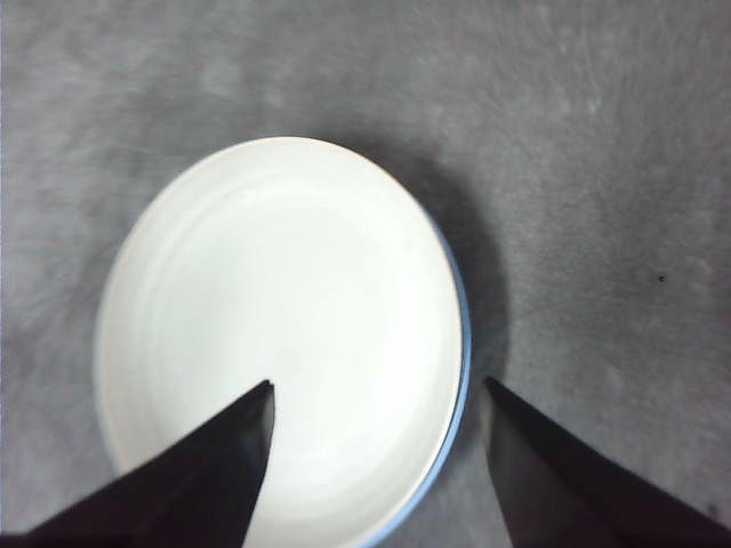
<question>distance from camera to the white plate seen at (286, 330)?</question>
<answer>About 27.3 cm.</answer>
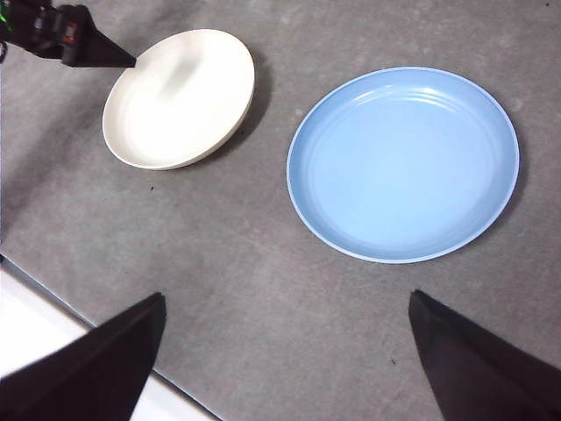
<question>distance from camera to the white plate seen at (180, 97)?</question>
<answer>About 49.7 cm.</answer>
